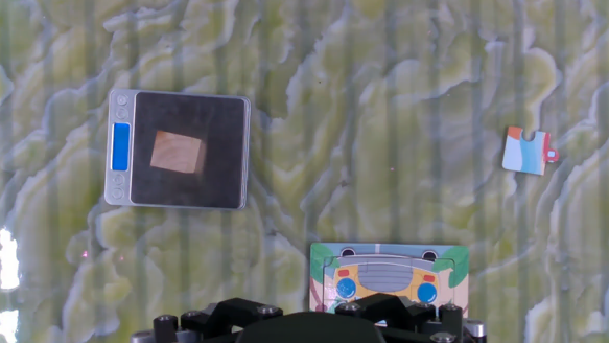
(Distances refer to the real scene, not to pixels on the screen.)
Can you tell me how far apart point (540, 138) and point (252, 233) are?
0.282 m

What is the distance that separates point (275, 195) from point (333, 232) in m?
0.065

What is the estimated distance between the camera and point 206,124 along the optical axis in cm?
42.3

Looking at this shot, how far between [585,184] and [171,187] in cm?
38.1

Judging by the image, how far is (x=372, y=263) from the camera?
17.06 inches

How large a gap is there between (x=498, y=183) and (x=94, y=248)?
0.379 meters

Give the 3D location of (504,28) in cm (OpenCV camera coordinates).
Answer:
(18.5, -13.2, 43.8)

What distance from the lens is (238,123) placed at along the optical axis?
1.391 ft

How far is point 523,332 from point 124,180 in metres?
0.393

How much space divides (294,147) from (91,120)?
18.7 cm

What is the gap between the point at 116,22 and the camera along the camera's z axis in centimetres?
43.8

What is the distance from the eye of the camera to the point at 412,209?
43.8cm

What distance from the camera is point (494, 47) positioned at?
0.438 m

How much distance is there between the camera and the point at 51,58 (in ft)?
1.436

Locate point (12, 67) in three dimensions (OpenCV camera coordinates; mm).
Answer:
(-267, -95, 438)

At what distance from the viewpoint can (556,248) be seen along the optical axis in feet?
1.440

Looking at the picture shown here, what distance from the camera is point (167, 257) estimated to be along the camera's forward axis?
0.437 meters

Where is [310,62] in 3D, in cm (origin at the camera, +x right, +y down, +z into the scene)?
(0.6, -10.1, 43.8)
